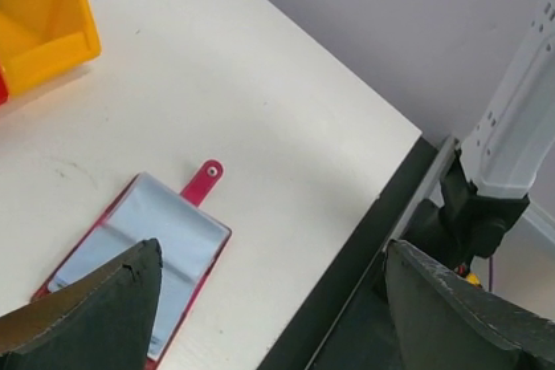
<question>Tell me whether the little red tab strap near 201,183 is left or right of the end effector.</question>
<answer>left</answer>
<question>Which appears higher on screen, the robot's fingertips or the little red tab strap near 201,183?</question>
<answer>the little red tab strap near 201,183</answer>
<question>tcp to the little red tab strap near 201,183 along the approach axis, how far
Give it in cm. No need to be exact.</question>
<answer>24</answer>
